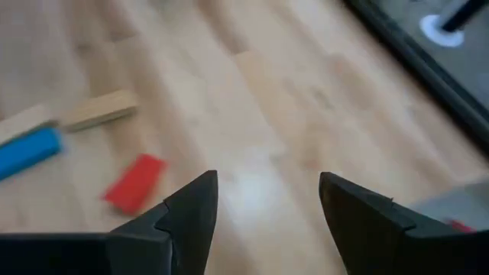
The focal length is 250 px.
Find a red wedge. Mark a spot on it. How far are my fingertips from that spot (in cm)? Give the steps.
Where the fingertips would meet: at (272, 181), depth ≈ 10.9 cm
Red wedge: at (135, 183), depth ≈ 23.8 cm
Forward = object depth − fingertip depth = 23.8 − 10.9 = 12.9 cm
Right of the fingertips ≈ -11.9 cm
Down from the fingertips ≈ 2.4 cm
Distance = √(forward² + right² + down²) = √(12.9² + (-11.9)² + 2.4²) = 17.7 cm
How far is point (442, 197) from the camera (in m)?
0.28
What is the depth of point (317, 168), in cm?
28.0
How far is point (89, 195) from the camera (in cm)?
24.2
